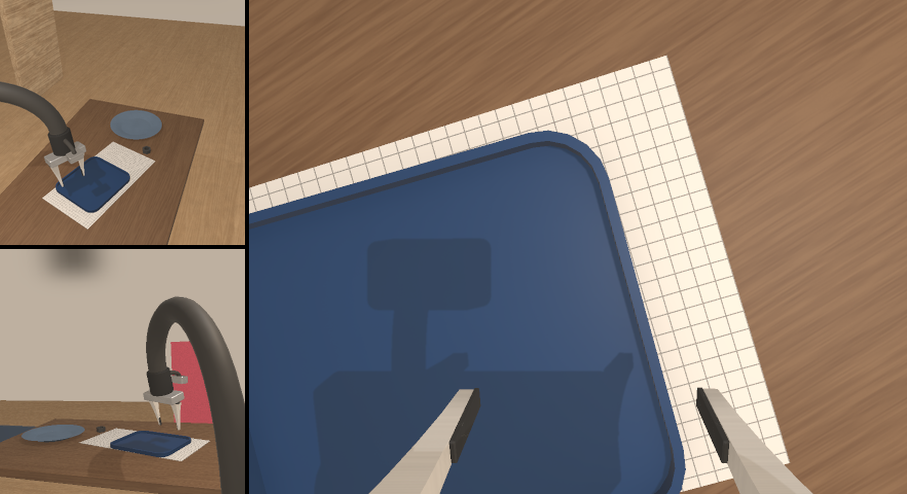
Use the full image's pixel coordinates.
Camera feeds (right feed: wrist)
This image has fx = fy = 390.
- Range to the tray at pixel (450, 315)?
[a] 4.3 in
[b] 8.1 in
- b
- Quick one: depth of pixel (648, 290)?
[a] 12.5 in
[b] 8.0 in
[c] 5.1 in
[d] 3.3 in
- b
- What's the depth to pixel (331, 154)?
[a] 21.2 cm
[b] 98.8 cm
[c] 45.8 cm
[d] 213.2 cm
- a
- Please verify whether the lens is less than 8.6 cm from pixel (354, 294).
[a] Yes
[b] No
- b
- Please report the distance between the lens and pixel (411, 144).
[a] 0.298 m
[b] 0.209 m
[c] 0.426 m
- b
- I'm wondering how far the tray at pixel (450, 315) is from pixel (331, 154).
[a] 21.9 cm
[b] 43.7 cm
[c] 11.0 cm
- c
